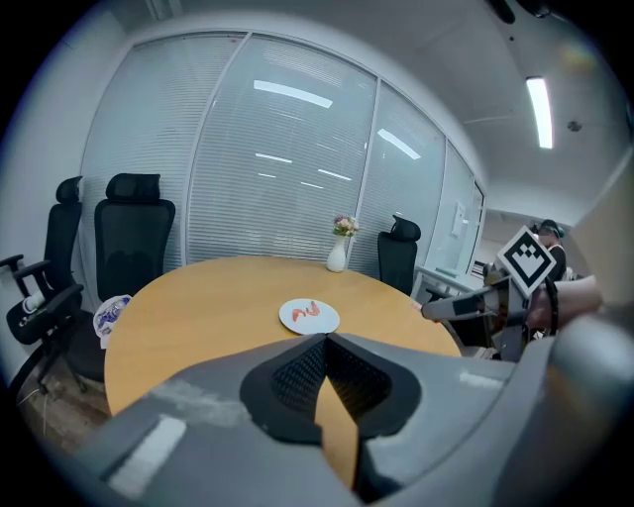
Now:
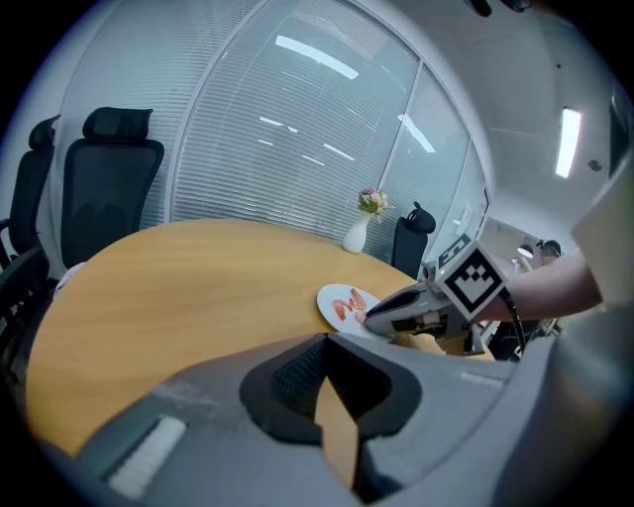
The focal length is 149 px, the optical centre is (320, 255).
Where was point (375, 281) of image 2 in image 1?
[344, 294]
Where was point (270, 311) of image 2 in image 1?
[250, 316]
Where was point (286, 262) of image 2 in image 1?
[270, 286]
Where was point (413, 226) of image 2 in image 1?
[396, 237]
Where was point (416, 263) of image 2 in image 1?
[408, 271]
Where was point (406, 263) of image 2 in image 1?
[395, 273]
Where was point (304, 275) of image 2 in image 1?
[280, 294]
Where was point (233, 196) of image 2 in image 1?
[234, 237]
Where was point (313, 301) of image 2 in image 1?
[280, 310]
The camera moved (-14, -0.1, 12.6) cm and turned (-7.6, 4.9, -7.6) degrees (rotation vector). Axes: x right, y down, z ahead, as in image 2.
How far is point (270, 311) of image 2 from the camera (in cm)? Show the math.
Match in image 1: (250, 316)
Lens distortion: too large to triangulate
Depth by eye ~ 19.4 cm
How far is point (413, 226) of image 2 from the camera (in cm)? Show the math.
Match in image 1: (396, 237)
Lens distortion: too large to triangulate
Depth by eye ~ 89.6 cm
